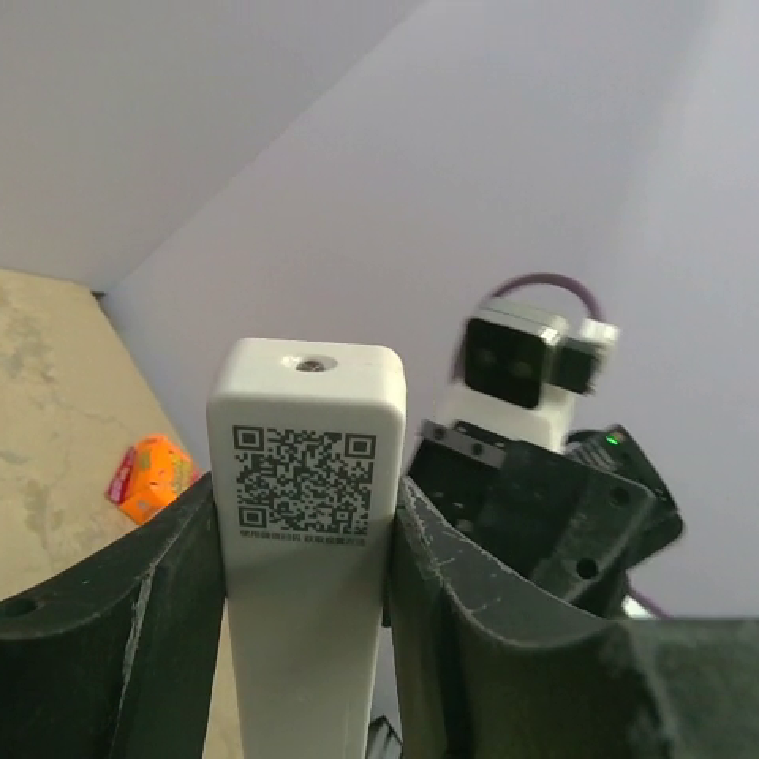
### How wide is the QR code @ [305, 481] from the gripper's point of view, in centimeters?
Approximately 2.5 centimeters

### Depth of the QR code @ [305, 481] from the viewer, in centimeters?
Approximately 11.4 centimeters

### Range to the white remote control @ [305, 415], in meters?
Approximately 0.106 meters

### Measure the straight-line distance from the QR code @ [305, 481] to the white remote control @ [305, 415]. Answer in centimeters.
Approximately 1.5 centimeters

